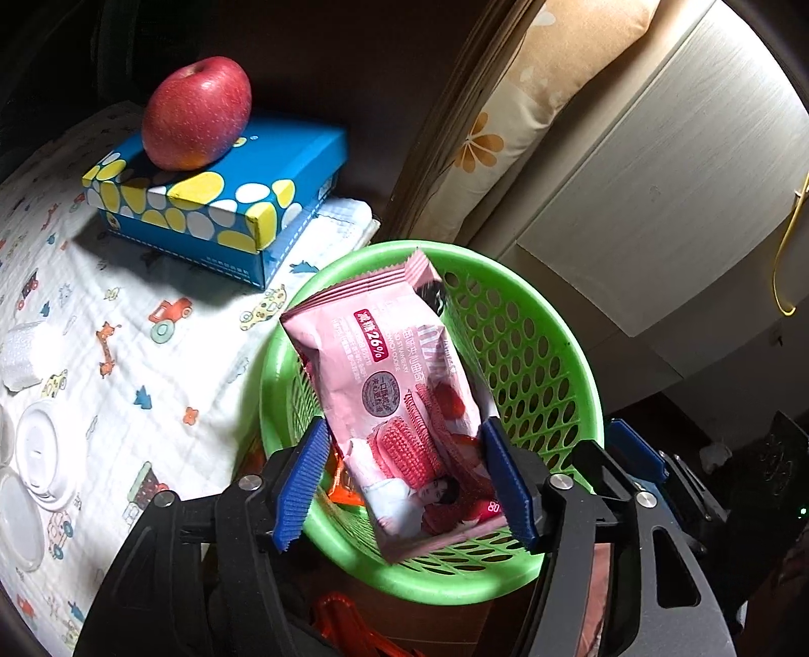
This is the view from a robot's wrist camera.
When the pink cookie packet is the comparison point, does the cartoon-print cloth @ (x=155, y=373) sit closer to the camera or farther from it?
farther
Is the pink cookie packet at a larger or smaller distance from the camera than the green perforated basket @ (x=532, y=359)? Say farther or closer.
closer
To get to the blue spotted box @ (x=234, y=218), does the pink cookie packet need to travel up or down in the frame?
up
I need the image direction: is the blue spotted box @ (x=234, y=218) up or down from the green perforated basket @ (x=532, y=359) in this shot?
up
